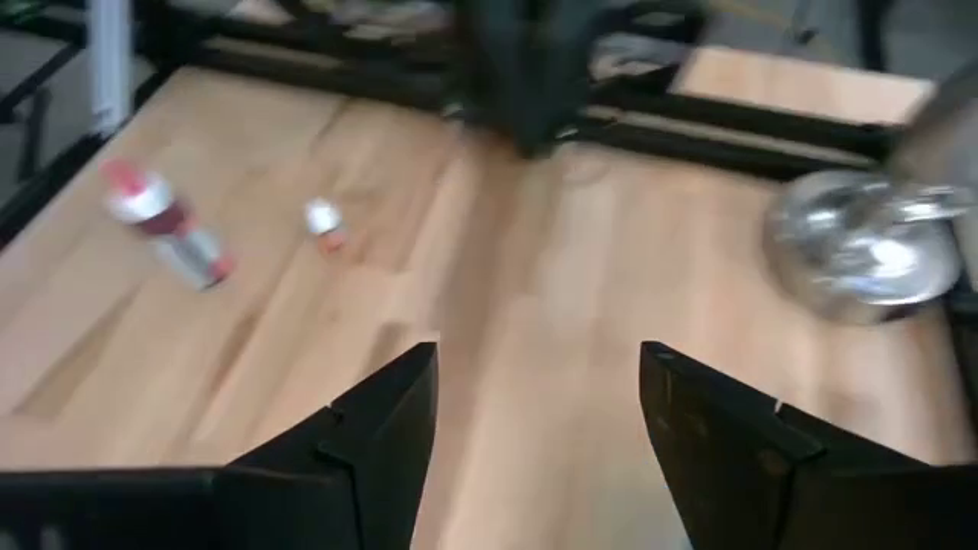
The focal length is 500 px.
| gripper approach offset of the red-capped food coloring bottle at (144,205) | 20.5 cm. |
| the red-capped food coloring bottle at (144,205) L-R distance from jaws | Left by 23.0 cm. |
